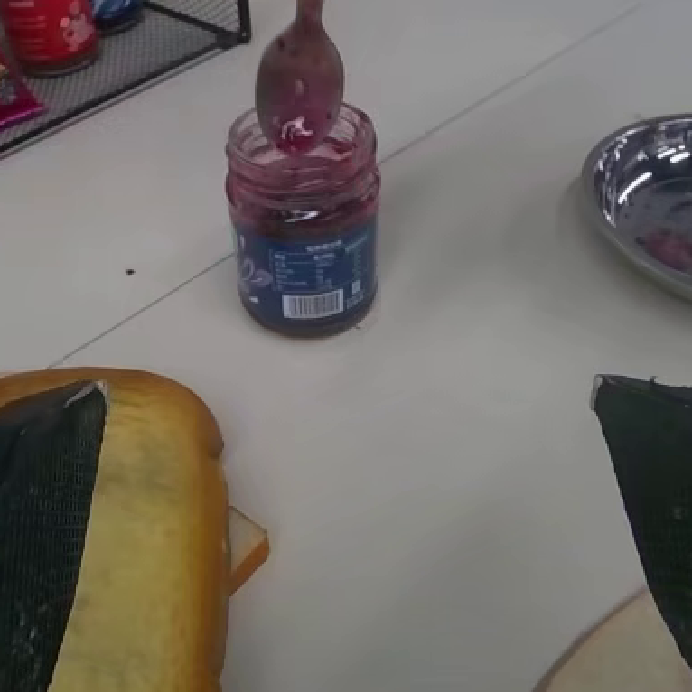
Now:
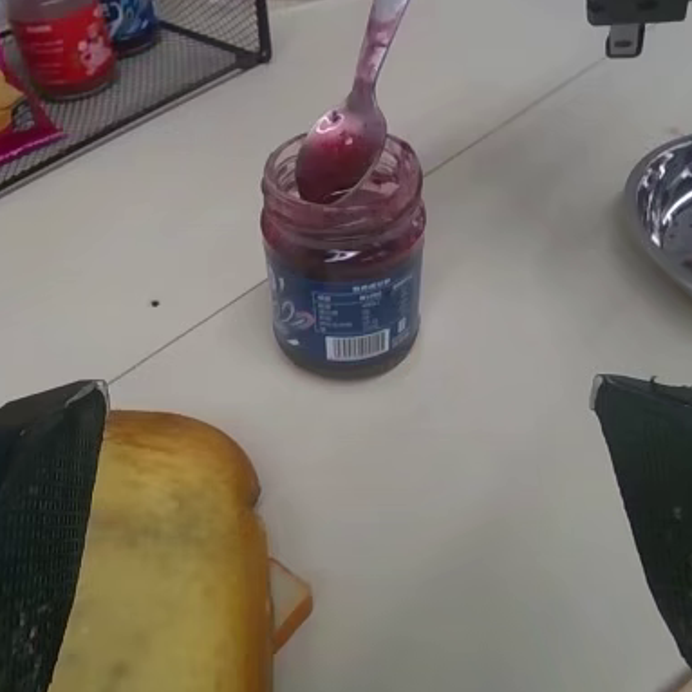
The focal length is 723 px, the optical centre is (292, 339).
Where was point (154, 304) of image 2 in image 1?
[129, 272]
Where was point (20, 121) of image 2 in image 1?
[2, 95]
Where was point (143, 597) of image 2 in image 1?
[108, 536]
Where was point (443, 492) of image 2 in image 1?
[397, 449]
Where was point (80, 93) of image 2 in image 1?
[62, 69]
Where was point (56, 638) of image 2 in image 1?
on the gripper
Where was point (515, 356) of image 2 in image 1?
[472, 325]
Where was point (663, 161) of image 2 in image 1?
[619, 145]
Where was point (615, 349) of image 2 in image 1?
[566, 320]
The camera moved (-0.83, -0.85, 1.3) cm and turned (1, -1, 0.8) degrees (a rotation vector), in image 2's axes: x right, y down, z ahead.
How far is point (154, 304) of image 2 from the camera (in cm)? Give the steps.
Same point in image 1: (129, 272)
Lens distortion: small
With the camera's turn undone = (129, 272) rotated by (-1, 1, -0.8) degrees = (142, 287)
Disparity in y = 287 - 304 = -17 px
Pixels from centre = 287 - 339 = -52 px
Depth = (focal length × move down - pixels from centre × move ahead) / disparity = (723 × (-0.85) - (-52) × 1.3) / (-17) = (-614.55 - (-67.6)) / (-17) = -546.95 / (-17) = 32.2 cm
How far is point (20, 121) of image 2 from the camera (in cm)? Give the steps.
Same point in image 1: (2, 95)
Lens distortion: small
With the camera's turn undone = (2, 95) rotated by (-1, 1, -0.8) degrees = (15, 115)
Disparity in y = 115 - 121 = -6 px, too small to triangulate
Depth by eye ≈ 40.3 cm
